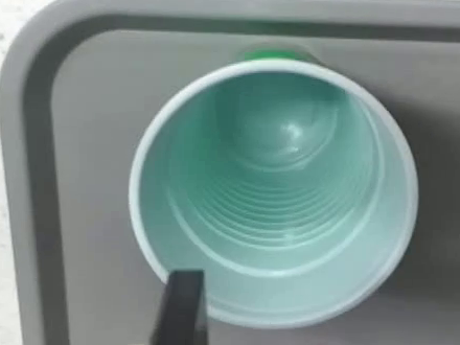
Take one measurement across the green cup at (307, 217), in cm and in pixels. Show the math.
True span ≈ 9.3 cm
Endpoints: (162, 107), (386, 278)
Span in pixels = √((386 − 162)² + (278 − 107)²) = 282 px
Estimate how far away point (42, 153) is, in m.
0.360
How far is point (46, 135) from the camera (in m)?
0.357
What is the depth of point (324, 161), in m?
0.344
